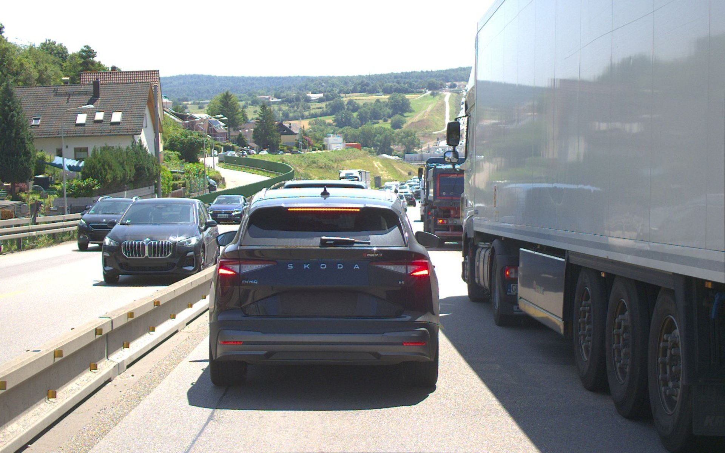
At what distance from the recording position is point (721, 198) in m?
6.54

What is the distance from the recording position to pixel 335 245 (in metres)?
9.55

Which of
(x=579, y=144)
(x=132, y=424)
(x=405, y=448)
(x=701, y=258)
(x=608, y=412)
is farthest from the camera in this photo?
(x=579, y=144)

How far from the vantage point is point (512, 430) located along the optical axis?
8.71 m

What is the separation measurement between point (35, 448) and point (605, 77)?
482 centimetres

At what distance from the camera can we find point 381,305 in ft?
30.7

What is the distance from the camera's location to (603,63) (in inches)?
381

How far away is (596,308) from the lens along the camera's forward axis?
34.1 feet

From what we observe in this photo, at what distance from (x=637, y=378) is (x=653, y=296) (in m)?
0.73

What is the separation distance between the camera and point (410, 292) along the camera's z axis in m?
11.2

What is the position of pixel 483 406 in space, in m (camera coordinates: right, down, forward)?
(0.92, 1.37, 9.67)

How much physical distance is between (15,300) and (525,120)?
926cm

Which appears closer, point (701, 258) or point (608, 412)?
point (701, 258)

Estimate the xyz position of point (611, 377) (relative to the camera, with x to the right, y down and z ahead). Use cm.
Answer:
(186, 114, 957)

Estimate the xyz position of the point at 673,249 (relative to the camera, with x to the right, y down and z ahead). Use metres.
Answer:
(1.84, 0.16, 7.62)

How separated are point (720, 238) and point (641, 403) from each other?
95.8 inches

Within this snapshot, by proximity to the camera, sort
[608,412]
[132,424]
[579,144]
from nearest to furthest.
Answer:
[132,424], [608,412], [579,144]

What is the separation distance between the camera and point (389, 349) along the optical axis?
9.33 metres

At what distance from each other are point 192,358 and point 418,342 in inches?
150

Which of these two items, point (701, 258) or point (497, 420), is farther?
point (497, 420)

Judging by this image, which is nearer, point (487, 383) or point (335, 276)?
point (335, 276)

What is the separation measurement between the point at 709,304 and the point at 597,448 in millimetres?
1538

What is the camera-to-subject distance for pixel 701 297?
696cm
